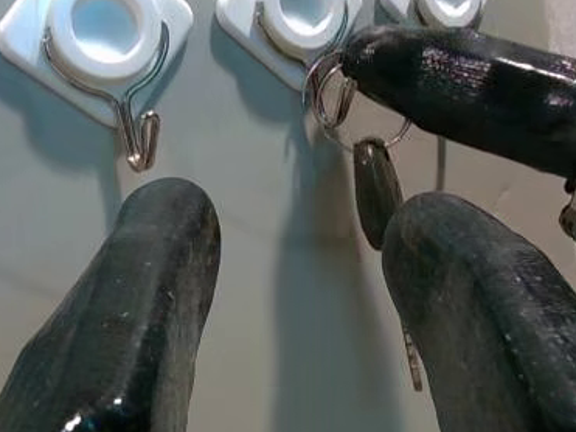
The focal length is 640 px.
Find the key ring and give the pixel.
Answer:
[334, 94]

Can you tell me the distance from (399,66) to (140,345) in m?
0.134

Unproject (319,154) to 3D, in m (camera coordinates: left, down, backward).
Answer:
(-0.010, -0.020, -0.206)

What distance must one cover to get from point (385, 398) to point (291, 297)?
5.6cm

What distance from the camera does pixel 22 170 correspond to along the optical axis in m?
0.155

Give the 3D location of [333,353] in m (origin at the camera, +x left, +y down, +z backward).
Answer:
(-0.015, 0.045, -0.216)

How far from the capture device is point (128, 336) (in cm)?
6.2

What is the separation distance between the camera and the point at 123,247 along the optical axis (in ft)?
0.241

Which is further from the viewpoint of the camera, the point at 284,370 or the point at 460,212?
the point at 284,370

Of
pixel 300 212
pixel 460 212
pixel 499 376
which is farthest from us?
pixel 300 212

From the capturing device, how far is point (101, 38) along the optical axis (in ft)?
0.522

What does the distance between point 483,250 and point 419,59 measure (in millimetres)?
109

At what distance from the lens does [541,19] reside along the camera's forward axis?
0.266 m

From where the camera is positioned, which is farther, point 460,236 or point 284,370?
point 284,370

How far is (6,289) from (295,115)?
9.8 cm

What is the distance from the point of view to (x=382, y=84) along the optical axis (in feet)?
0.584

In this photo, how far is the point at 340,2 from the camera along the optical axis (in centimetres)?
19.8

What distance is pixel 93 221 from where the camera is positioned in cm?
16.6
